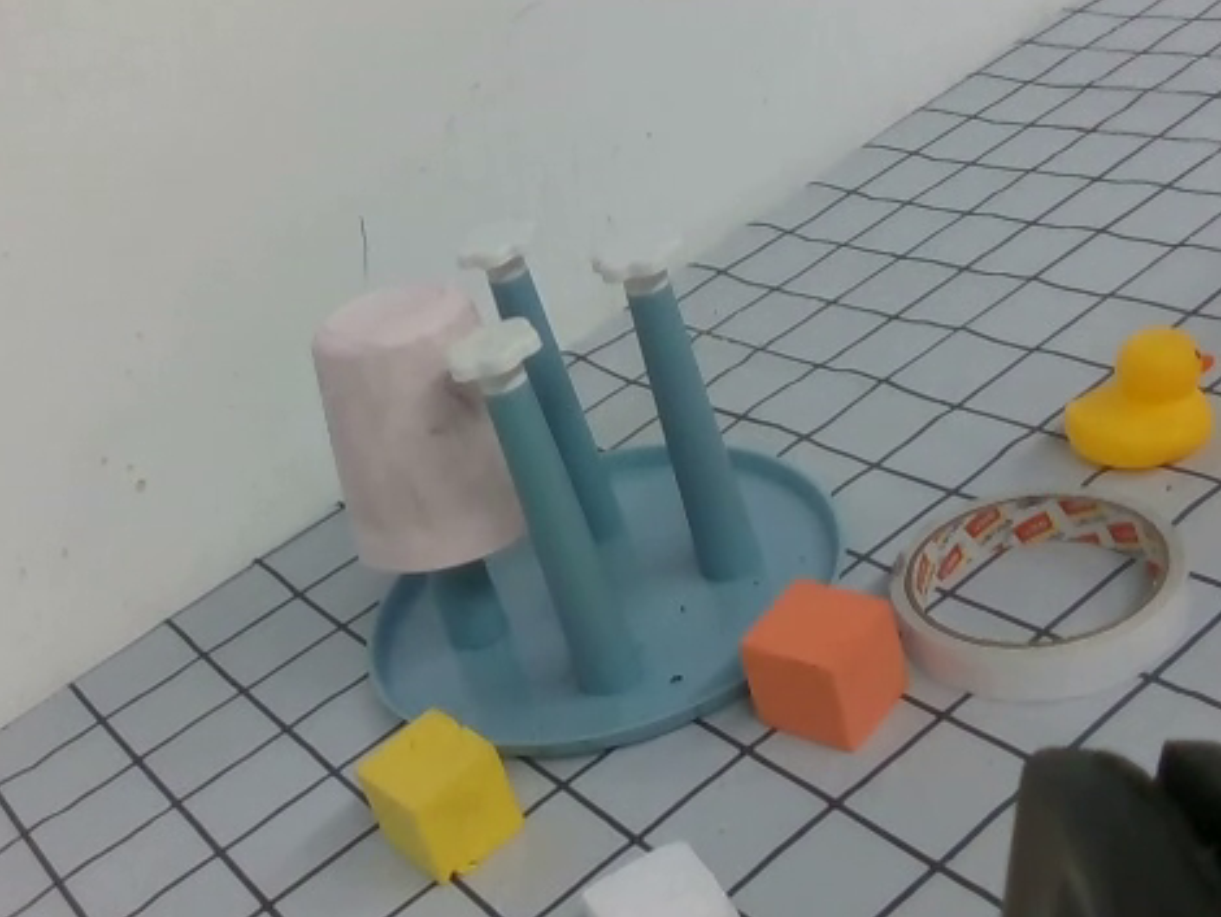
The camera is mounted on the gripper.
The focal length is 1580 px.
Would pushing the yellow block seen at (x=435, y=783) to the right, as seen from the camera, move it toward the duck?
yes
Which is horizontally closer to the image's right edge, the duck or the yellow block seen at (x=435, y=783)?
the duck
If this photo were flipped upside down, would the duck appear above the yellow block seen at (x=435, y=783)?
no
